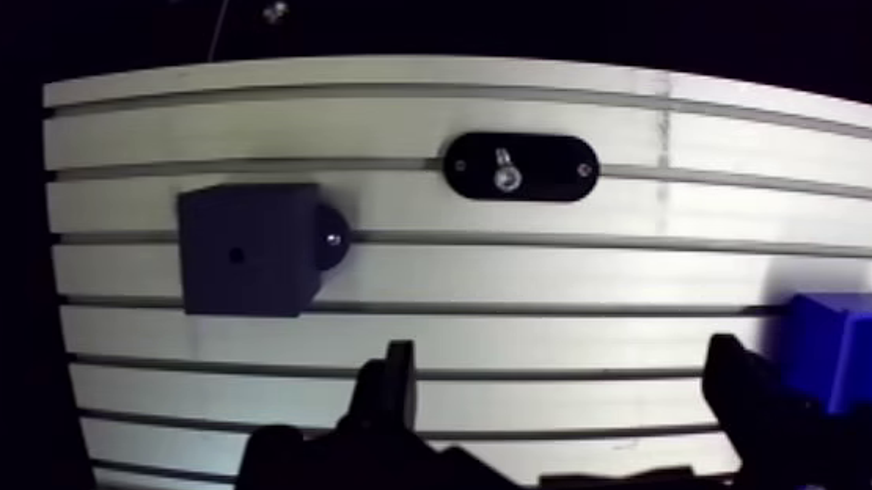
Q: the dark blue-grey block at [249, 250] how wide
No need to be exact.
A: That'd be about 78 millimetres.
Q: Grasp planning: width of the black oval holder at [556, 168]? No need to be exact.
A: About 45 millimetres, judging by the image.
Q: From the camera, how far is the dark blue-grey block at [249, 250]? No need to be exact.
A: Somewhere near 339 millimetres.
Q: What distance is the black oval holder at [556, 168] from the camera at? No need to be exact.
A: It's roughly 389 millimetres from the lens.
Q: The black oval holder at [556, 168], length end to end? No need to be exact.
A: It comes to about 106 millimetres.
